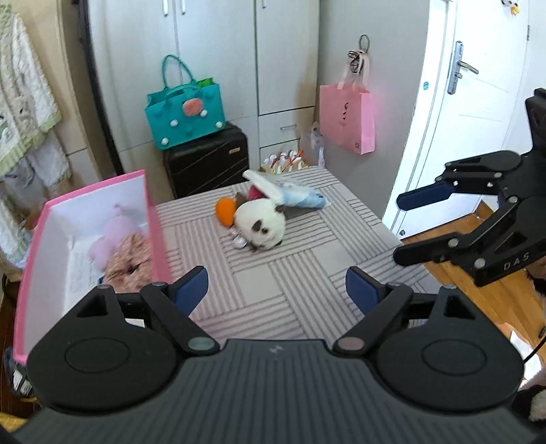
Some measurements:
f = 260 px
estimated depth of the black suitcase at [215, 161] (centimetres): 100.2
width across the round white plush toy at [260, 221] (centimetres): 7.2
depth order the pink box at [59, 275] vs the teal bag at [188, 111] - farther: teal bag
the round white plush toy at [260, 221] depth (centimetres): 35.5
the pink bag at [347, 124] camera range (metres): 1.010
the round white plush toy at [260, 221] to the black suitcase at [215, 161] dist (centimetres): 71.7
